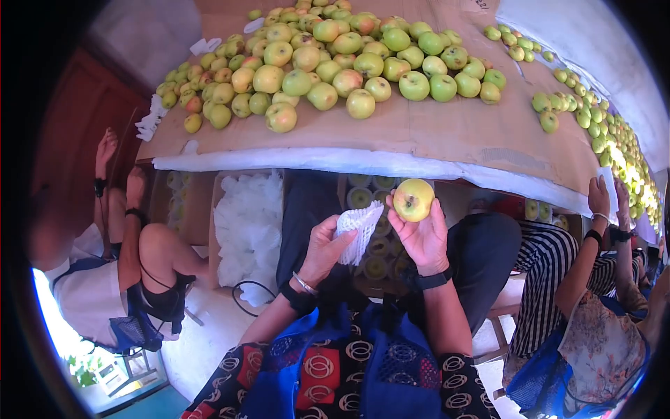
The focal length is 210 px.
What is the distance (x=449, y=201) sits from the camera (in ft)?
2.552

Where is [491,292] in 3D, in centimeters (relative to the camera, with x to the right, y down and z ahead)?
(24.4, 13.6, 30.9)

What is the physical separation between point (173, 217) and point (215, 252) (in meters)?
0.373

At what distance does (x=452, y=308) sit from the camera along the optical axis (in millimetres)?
313

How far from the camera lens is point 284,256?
449mm

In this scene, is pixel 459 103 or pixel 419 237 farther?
pixel 459 103

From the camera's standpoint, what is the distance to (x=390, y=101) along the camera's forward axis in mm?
419

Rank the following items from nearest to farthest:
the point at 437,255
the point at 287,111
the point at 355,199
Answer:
1. the point at 437,255
2. the point at 287,111
3. the point at 355,199

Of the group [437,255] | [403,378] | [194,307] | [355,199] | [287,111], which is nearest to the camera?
[403,378]

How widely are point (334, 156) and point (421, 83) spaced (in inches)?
9.64

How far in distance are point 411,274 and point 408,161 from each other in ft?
0.692

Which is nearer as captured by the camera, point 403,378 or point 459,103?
point 403,378

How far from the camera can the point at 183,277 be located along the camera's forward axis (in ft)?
1.741

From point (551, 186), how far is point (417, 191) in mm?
413

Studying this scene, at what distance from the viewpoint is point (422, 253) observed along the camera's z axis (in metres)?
0.333

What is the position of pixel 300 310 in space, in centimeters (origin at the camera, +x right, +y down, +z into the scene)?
(-9.2, 15.8, 32.8)

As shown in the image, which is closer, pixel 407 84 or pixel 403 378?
pixel 403 378

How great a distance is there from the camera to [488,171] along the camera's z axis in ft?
1.245

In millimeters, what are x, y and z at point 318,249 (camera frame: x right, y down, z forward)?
(-57, 51, 329)

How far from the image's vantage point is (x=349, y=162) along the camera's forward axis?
40.8 cm

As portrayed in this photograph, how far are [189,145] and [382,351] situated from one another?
0.658 meters

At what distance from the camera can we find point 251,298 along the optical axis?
500 mm

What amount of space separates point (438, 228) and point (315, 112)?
1.118ft
